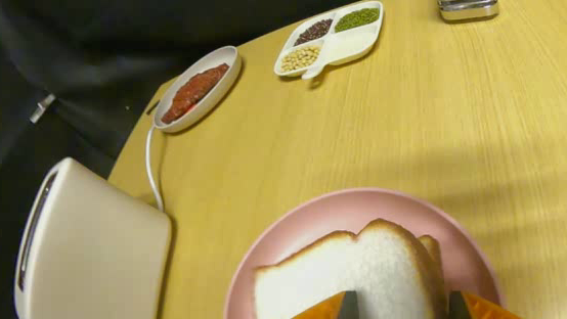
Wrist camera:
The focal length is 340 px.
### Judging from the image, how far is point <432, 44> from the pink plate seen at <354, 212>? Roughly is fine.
It comes to 25 centimeters.

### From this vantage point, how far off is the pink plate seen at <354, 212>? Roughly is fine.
Roughly 24 centimeters.

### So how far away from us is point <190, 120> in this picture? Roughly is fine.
Estimated at 52 centimeters.

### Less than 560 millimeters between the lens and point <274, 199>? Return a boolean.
true

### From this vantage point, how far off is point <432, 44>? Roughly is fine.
34 centimeters or so.

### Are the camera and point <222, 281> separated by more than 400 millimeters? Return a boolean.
false

